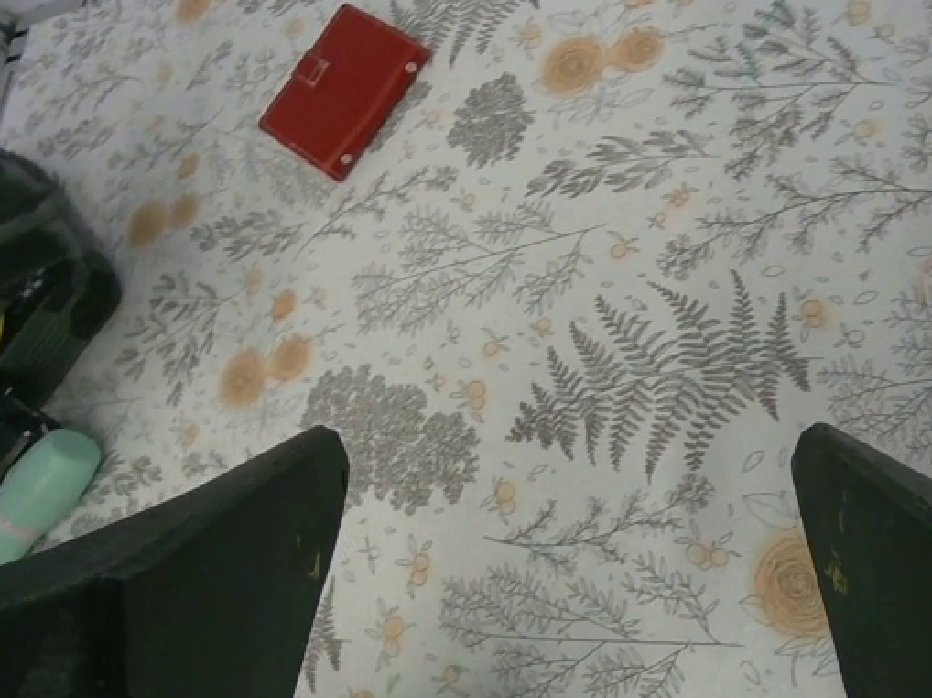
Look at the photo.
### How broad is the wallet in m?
0.103 m

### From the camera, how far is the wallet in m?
0.516 m

